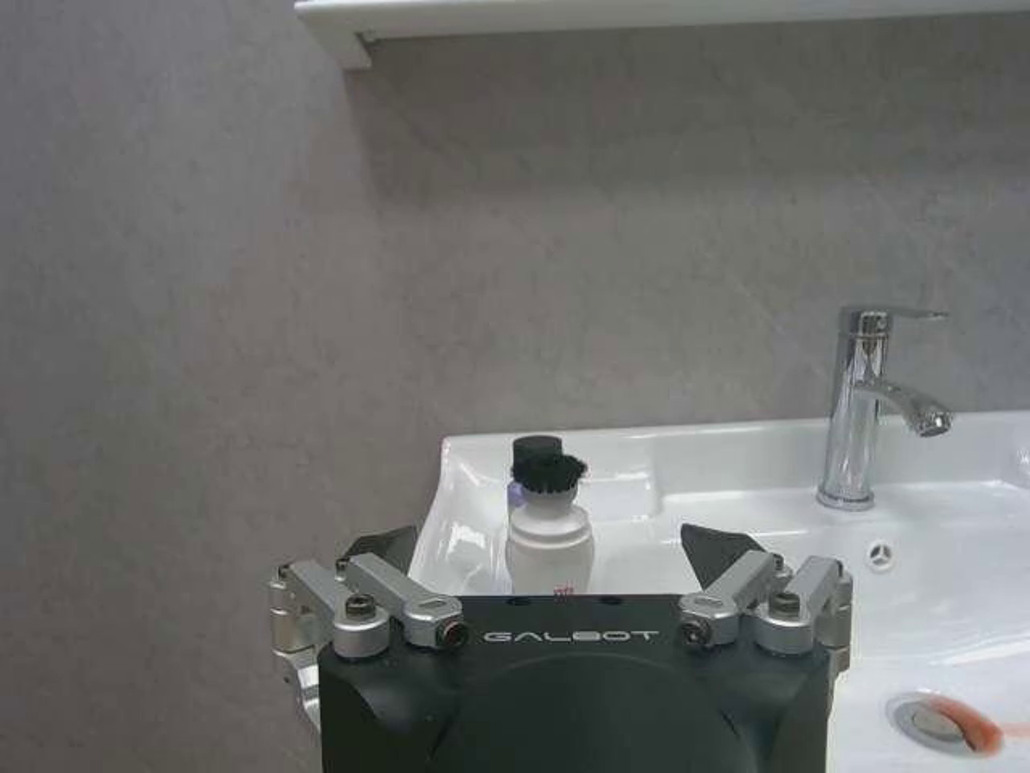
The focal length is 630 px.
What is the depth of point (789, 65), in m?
0.591
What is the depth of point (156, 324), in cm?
63.4
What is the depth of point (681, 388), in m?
0.649
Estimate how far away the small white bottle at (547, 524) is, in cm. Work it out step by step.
Real size: about 3.7 cm
Opposite edges: (509, 524), (589, 524)
Apparent size = 589 - 509 = 80 px
Depth = focal length * real size / apparent size = 630 * 3.7 / 80 = 29.1 cm
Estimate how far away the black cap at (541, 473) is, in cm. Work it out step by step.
Real size: about 3.3 cm
Opposite edges: (512, 473), (583, 473)
Apparent size = 583 - 512 = 71 px
Depth = focal length * real size / apparent size = 630 * 3.3 / 71 = 29.3 cm
